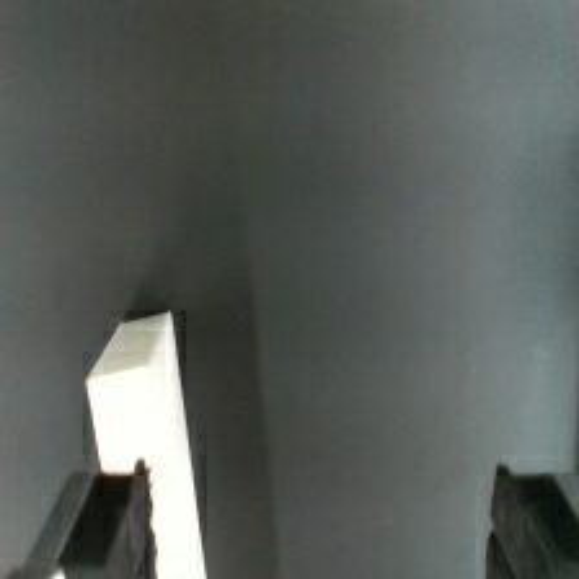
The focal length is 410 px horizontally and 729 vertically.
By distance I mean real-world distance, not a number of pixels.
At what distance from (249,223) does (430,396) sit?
8.8 cm

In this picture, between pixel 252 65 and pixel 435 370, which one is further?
pixel 435 370

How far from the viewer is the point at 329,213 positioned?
0.533ft

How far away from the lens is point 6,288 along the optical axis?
0.166 m

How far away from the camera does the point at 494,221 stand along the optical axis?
0.163 metres

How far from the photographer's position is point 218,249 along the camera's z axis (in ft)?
0.539

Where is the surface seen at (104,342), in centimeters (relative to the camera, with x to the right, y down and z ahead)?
(-7.8, 1.3, 17.0)

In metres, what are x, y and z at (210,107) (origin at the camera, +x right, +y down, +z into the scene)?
(-0.031, -0.038, 0.155)

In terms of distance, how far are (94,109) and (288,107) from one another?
73 millimetres

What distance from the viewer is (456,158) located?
0.523 feet

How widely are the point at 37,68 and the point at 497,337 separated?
190 mm

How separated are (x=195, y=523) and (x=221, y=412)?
31 millimetres

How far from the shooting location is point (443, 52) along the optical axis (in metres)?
0.153

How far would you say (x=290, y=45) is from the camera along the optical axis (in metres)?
0.152

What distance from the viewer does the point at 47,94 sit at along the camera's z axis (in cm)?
15.3

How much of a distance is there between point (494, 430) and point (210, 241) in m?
0.131

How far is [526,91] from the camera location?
155 mm

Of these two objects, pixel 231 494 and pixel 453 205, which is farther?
pixel 231 494

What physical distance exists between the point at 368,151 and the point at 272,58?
42 mm

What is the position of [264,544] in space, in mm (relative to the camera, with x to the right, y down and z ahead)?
(-13, 67, 188)

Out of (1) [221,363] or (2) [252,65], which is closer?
(2) [252,65]
